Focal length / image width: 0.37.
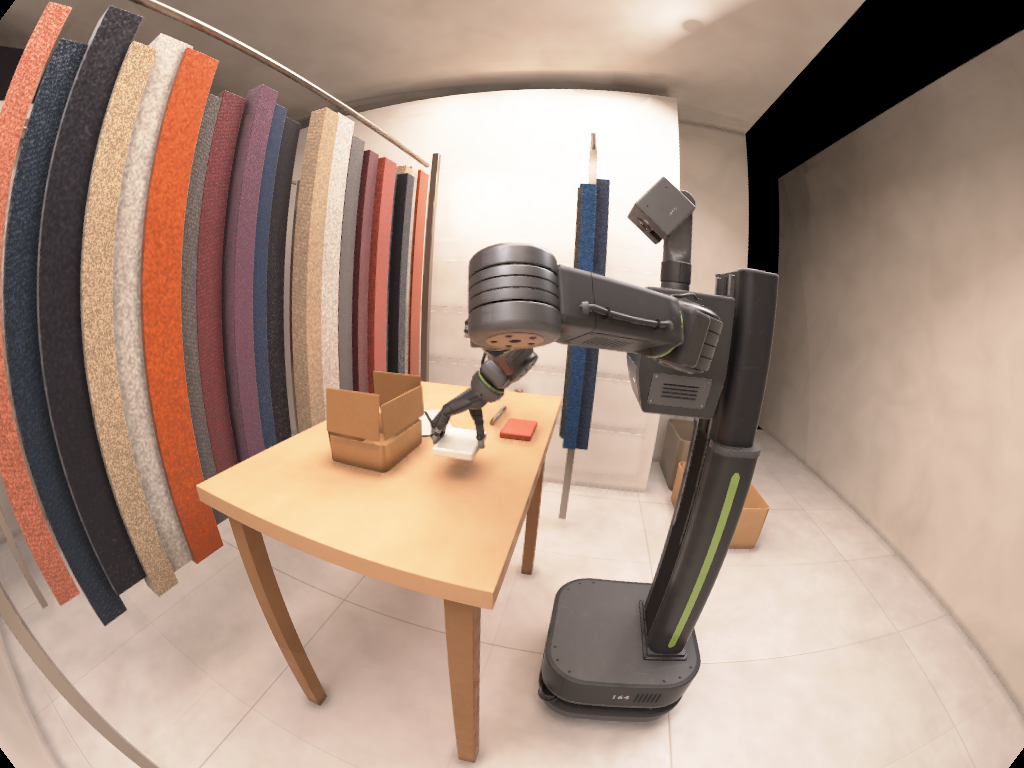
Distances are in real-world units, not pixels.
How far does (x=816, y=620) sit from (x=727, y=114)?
2981 mm

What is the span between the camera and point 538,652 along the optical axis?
106.5 cm

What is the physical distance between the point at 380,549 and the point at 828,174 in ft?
12.943

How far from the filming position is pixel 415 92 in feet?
6.673

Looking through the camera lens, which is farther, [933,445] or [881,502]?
[881,502]

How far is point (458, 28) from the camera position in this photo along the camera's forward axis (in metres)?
1.336

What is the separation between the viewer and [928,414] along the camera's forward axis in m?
1.200

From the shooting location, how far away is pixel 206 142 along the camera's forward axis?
1.746 feet

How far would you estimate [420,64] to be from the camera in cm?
167.8

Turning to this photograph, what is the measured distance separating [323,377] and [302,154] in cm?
234.0

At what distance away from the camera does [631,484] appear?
7.344ft

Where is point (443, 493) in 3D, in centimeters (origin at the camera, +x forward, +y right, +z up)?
(65.3, -12.3, -19.6)

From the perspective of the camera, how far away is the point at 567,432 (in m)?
1.690

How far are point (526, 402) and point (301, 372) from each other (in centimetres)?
72.5

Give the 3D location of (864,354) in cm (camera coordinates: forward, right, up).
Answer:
(188.5, 254.1, 21.3)

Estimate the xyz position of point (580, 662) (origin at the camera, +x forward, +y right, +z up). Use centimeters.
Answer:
(79.5, 18.0, -73.0)

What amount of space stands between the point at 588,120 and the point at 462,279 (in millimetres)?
1243

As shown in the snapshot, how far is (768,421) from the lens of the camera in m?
3.433

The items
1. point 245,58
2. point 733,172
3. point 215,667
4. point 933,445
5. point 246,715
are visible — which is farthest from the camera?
point 733,172

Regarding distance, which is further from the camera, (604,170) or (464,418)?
(604,170)

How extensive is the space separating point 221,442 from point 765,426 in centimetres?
446.2

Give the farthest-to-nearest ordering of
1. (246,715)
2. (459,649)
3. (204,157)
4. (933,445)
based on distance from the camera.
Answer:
(933,445), (246,715), (204,157), (459,649)

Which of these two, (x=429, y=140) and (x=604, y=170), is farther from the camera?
(x=429, y=140)
